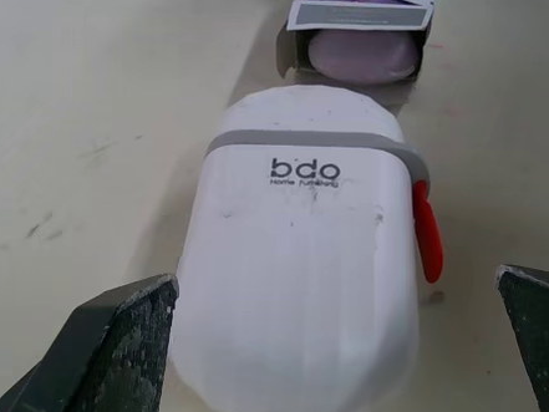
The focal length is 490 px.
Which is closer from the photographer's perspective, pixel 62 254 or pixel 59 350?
pixel 59 350

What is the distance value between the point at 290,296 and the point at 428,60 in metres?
0.158

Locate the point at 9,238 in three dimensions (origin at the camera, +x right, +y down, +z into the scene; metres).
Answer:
(-0.099, 0.012, 0.184)

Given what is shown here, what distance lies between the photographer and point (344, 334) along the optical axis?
110 mm

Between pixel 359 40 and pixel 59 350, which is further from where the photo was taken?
pixel 359 40

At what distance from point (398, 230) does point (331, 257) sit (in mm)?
21

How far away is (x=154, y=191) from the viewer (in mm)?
191

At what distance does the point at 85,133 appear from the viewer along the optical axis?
22.0cm

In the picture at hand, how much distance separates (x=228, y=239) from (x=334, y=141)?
0.151 ft

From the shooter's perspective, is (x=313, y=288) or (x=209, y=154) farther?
(x=209, y=154)

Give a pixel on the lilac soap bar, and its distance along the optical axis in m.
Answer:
[361, 52], 0.214 m

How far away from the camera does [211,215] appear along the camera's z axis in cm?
13.6

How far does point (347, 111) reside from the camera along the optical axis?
0.522 ft

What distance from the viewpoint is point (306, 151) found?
146 mm

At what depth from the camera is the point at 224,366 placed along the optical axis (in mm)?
112

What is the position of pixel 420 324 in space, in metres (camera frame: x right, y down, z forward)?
(0.043, 0.035, 0.141)

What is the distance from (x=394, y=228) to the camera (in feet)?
0.421

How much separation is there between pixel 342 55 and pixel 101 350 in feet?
0.592
